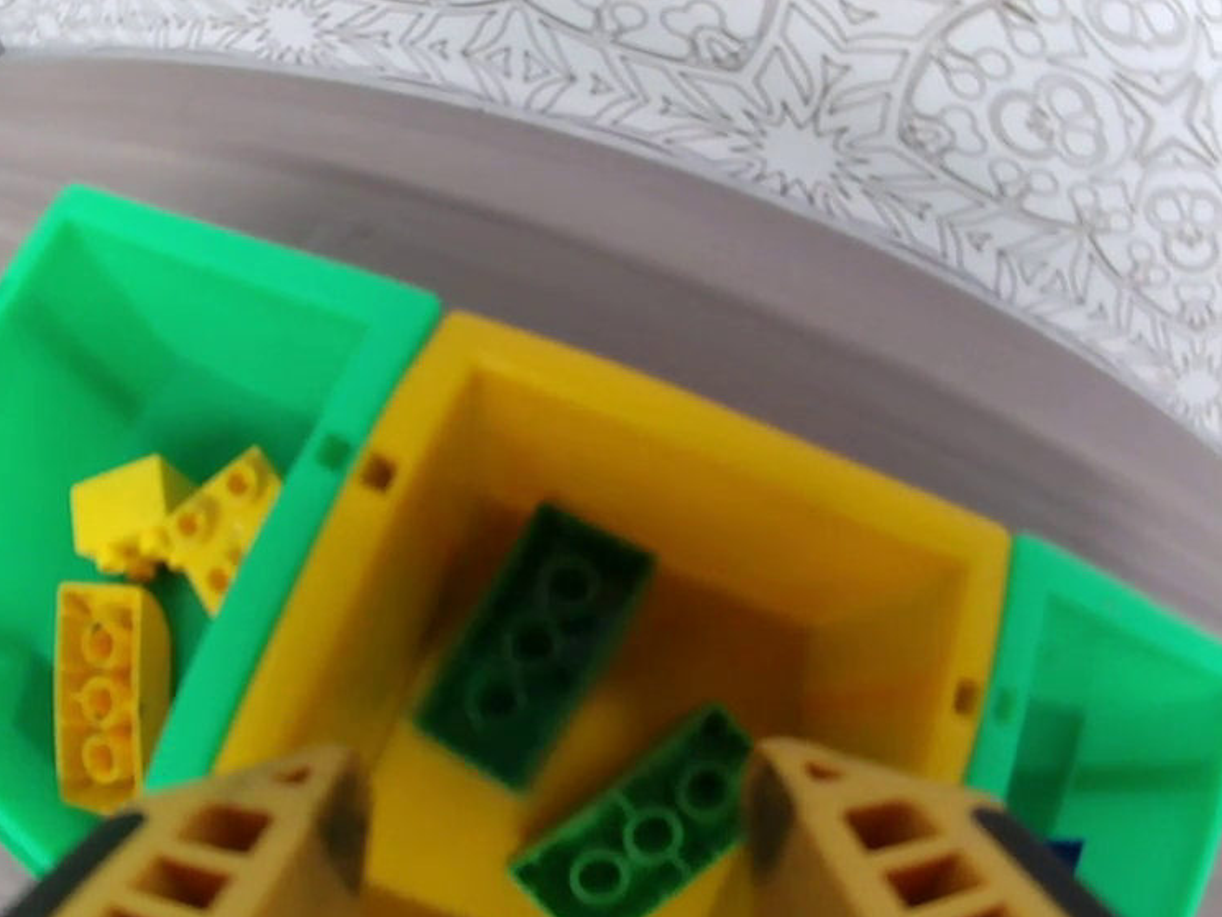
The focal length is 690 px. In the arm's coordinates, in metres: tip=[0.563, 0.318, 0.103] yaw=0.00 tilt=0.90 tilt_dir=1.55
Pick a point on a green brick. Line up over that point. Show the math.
Green brick: at (638, 830)
Going straight down, the gripper lands at: (566, 758)
Offset right in the image ≈ 0.016 m
Offset up in the image ≈ -0.017 m
Image right, in the arm's axes = (cos(yaw), sin(yaw)) = (cos(0.00), sin(0.00)) = (1.000, 0.000)
Image up, in the arm's axes = (-sin(yaw), cos(yaw)) = (0.000, 1.000)
Move = offset right × image right + offset up × image up = 0.016 × (1.000, 0.000) + (-0.017) × (0.000, 1.000) = (0.016, -0.017) m
Target = tip + move = (0.563, 0.318) + (0.016, -0.017) = (0.579, 0.301) m
Length of the move = √(0.016² + (-0.017)²) = 0.023 m
Lined up already (within 0.02 m)? 0.023 ≥ 0.02, so no
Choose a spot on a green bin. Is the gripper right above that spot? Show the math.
Green bin: at (242, 255)
Going straight down, the gripper lands at: (566, 758)
Offset right in the image ≈ -0.069 m
Offset up in the image ≈ 0.095 m
Image right, in the arm's axes = (cos(yaw), sin(yaw)) = (cos(0.00), sin(0.00)) = (1.000, 0.000)
Image up, in the arm's axes = (-sin(yaw), cos(yaw)) = (0.000, 1.000)
Move = offset right × image right + offset up × image up = -0.069 × (1.000, 0.000) + 0.095 × (0.000, 1.000) = (-0.069, 0.095) m
Target = tip + move = (0.563, 0.318) + (-0.069, 0.095) = (0.494, 0.413) m
Length of the move = √((-0.069)² + 0.095²) = 0.117 m
Lined up (within 0.02 m)? 0.117 ≥ 0.02, so no
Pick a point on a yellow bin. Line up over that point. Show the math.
Yellow bin: at (700, 410)
Going straight down, the gripper lands at: (566, 758)
Offset right in the image ≈ 0.022 m
Offset up in the image ≈ 0.061 m
Image right, in the arm's axes = (cos(yaw), sin(yaw)) = (cos(0.00), sin(0.00)) = (1.000, 0.000)
Image up, in the arm's axes = (-sin(yaw), cos(yaw)) = (0.000, 1.000)
Move = offset right × image right + offset up × image up = 0.022 × (1.000, 0.000) + 0.061 × (0.000, 1.000) = (0.022, 0.061) m
Target = tip + move = (0.563, 0.318) + (0.022, 0.061) = (0.585, 0.379) m
Length of the move = √(0.022² + 0.061²) = 0.065 m
Lined up already (within 0.02 m)? 0.065 ≥ 0.02, so no
